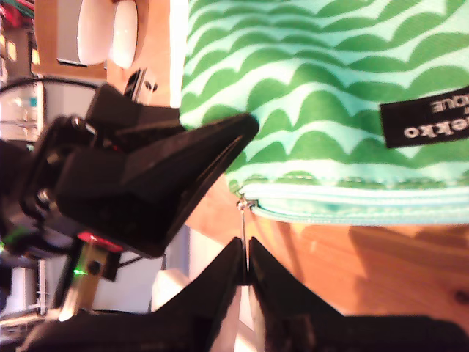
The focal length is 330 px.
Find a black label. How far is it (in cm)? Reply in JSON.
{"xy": [425, 123], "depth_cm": 12.3}
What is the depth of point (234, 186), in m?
0.156
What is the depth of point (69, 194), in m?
0.140
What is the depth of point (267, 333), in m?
0.089
